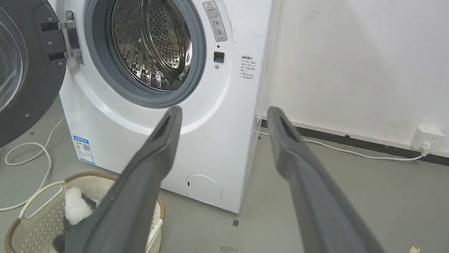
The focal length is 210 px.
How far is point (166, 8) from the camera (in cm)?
73.9
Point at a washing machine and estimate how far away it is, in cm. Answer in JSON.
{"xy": [131, 26], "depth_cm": 66.5}
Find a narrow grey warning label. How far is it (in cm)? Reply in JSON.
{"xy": [211, 8], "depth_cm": 42.2}
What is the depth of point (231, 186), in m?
0.576
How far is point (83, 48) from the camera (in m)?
0.568
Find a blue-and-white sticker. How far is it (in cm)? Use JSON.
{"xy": [83, 147], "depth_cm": 72.0}
